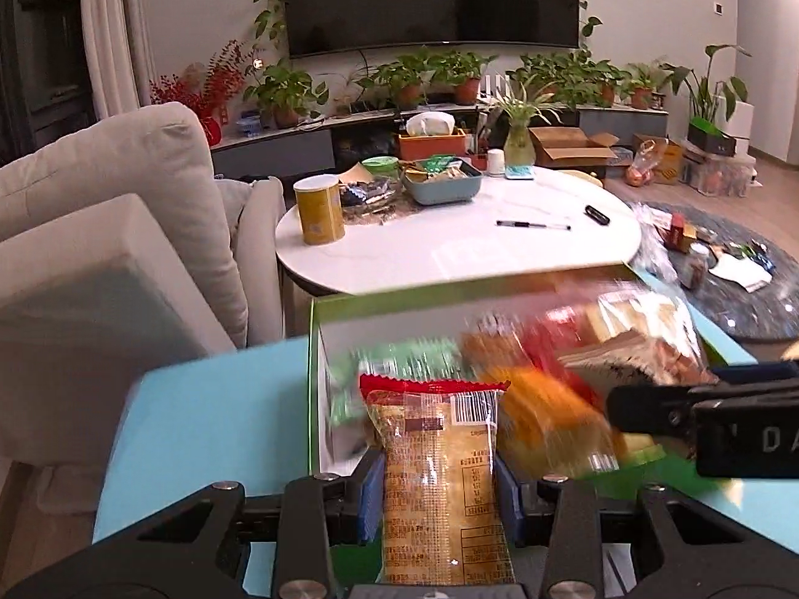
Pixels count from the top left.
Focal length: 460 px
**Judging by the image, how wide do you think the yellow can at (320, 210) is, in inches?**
3.2

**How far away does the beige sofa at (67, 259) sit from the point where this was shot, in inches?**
10.9

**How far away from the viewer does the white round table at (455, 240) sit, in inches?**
31.4

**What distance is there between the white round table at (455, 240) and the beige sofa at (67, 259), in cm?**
62.8

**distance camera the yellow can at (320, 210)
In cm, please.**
78.0

